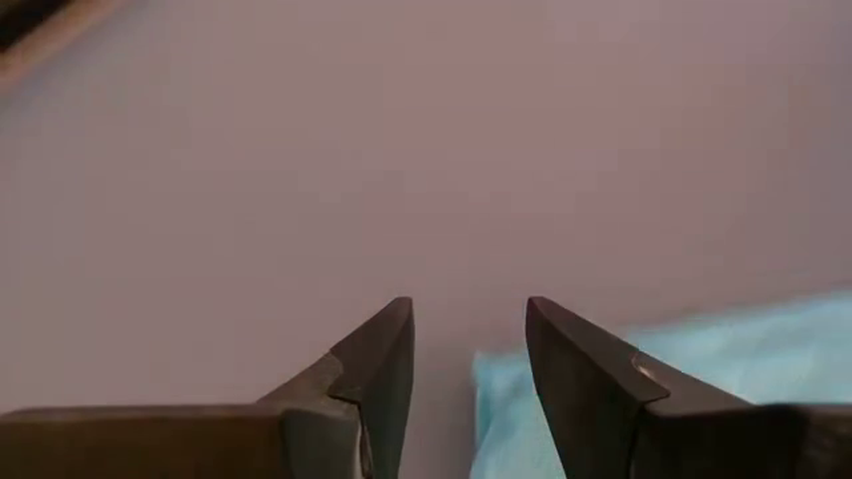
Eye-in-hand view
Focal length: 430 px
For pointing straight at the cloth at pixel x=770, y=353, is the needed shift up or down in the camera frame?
down

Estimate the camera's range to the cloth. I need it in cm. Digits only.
17.1

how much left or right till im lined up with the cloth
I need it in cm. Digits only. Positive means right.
12.6

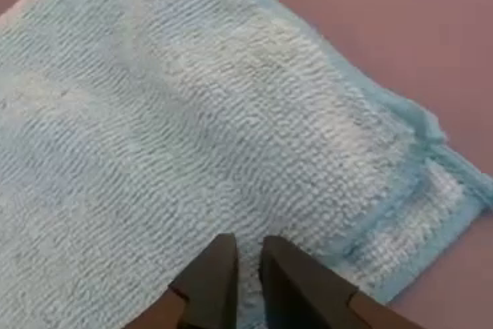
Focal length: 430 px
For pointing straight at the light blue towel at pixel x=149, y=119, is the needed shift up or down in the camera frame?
up

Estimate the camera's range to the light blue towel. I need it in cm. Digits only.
13.2

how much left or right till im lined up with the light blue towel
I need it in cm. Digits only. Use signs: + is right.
-2.8

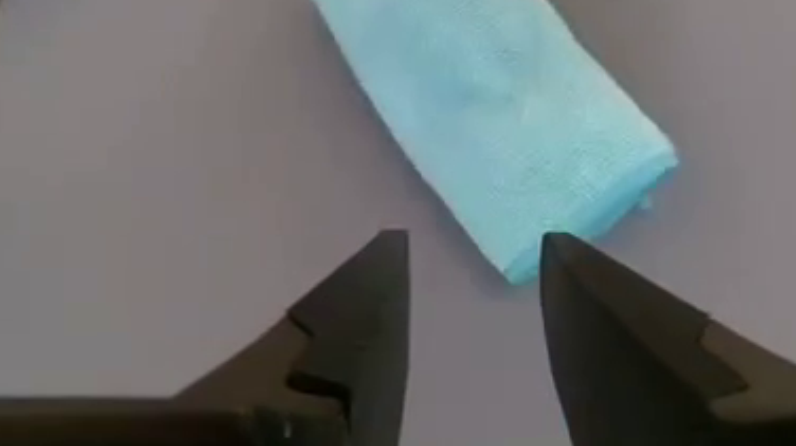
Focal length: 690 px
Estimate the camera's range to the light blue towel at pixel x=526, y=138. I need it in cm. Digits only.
23.5

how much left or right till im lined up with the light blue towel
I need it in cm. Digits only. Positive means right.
3.0

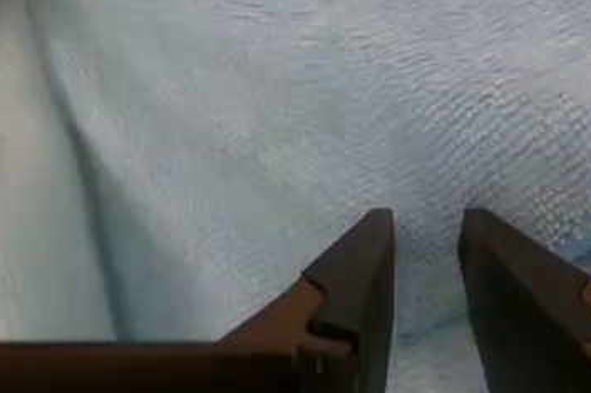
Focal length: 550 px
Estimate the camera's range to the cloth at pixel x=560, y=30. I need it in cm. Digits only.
12.0

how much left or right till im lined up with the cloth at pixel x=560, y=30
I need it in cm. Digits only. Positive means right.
3.0

